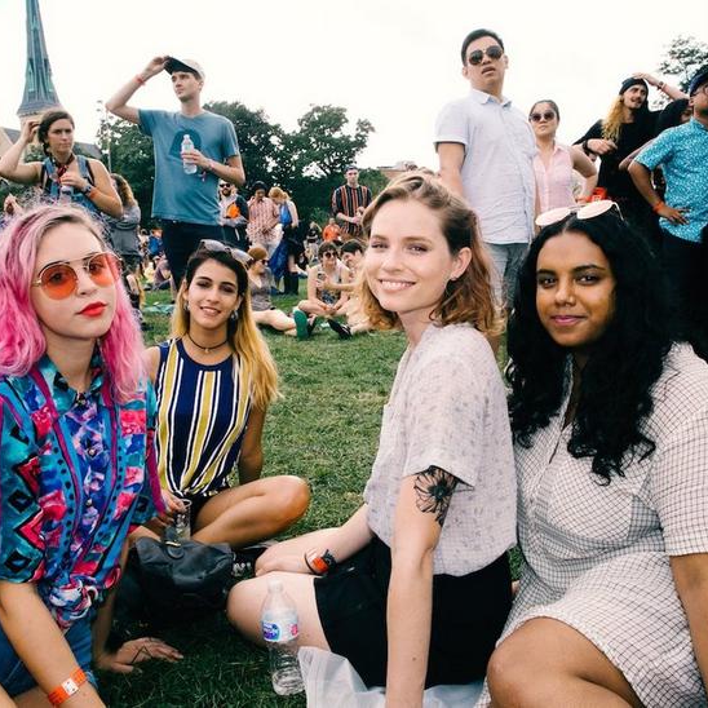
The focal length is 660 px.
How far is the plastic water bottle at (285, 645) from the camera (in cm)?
224.0
